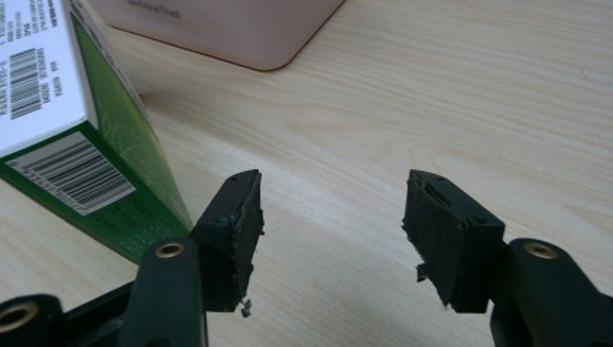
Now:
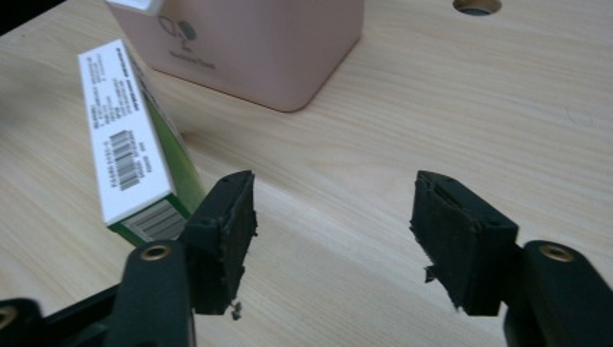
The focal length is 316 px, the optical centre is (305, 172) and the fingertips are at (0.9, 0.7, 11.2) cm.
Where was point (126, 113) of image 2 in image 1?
[39, 30]
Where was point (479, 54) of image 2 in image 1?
[482, 13]
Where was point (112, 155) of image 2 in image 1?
[7, 77]
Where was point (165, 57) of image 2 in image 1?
[122, 7]
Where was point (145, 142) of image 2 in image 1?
[59, 61]
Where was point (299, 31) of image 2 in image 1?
out of view
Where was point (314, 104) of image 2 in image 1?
[296, 63]
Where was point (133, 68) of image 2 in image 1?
out of view
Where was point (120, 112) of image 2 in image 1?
[31, 28]
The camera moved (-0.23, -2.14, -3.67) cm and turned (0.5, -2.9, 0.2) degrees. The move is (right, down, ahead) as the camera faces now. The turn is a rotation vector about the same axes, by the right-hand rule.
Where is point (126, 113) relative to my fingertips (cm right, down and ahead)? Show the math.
Same point in image 1: (39, 30)
Lens distortion: small
Corrected for the turn = (39, 30) rotated by (-0.5, 2.9, -0.2) degrees = (66, 40)
Shift in y = 40 − 113 = -73 px
Pixels from centre = 40 − 172 = -132 px
Depth = (focal length × move down − pixels from centre × move ahead) / shift = (316 × (-2.14) − (-132) × (-3.67)) / (-73) = (-676.24 − 484.44) / (-73) = -1160.68 / (-73) = 15.9 cm
Right of the camera = (x − centre x) × depth / focal length = (126 − 305) × 15.9 / 316 = -9.0 cm
Down from the camera = (y − centre y) × depth / focal length = (113 − 172) × 15.9 / 316 = -3.0 cm
From the fingertips = (right, down, depth) − fingertips = (-9.0, -3.0, 15.9) − (0.9, 0.7, 11.2) = (-9.9, -3.7, 4.7) cm
Would closing now pinch that exact spot? no
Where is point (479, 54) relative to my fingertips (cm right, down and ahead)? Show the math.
Same point in image 1: (482, 13)
Lens distortion: small
Corrected for the turn = (482, 13) rotated by (-0.5, 2.9, -0.2) degrees = (502, 11)
Shift in y = 11 − 54 = -43 px
Pixels from centre = 11 − 172 = -161 px
Depth = (focal length × move down − pixels from centre × move ahead) / shift = (316 × (-2.14) − (-161) × (-3.67)) / (-43) = (-676.24 − 590.87) / (-43) = -1267.11 / (-43) = 29.5 cm
Right of the camera ≈ 16.4 cm
Down from the camera ≈ -11.2 cm
From the fingertips = (right, down, depth) − fingertips = (16.4, -11.2, 29.5) − (0.9, 0.7, 11.2) = (15.5, -11.9, 18.3) cm
Would closing now pinch that exact spot? no
